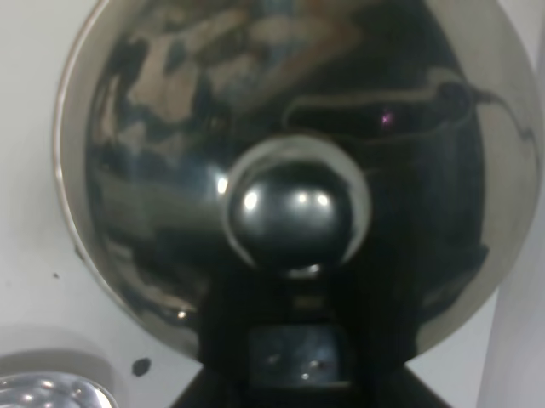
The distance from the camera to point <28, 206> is 17.5 cm.
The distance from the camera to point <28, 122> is 16.3 cm.
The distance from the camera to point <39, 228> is 18.0 cm.
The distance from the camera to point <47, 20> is 15.4 cm.
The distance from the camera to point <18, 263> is 18.2 cm.
